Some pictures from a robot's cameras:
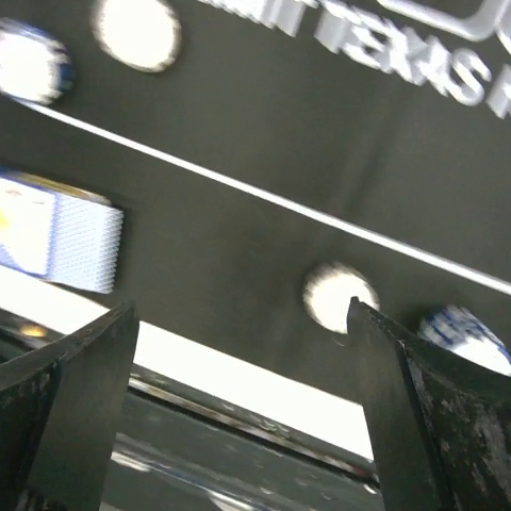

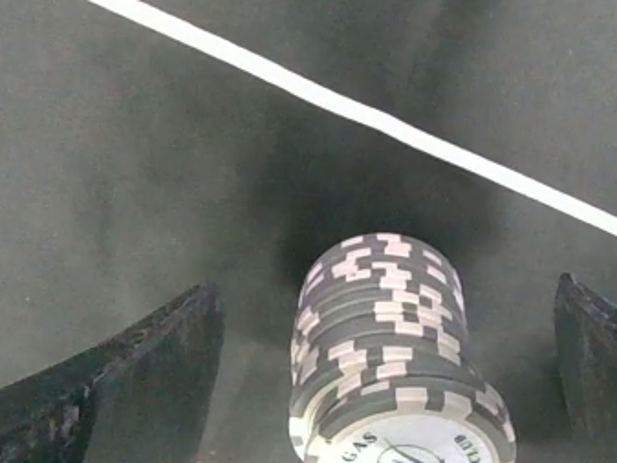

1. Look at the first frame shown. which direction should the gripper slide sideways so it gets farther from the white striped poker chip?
right
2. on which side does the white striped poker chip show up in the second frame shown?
right
